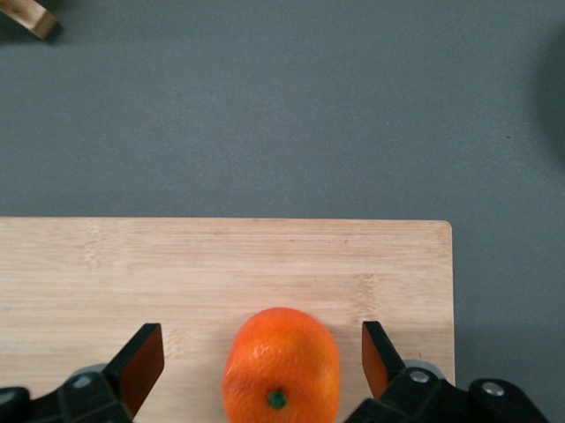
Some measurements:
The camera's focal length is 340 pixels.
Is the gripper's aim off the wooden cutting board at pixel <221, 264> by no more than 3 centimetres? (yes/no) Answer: No.
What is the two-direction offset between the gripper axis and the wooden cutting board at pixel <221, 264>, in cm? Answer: Left by 3.2 centimetres, then up by 2.4 centimetres.
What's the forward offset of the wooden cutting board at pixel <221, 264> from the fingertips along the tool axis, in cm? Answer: 6.4 centimetres.
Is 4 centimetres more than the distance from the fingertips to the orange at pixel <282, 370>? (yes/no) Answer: Yes.
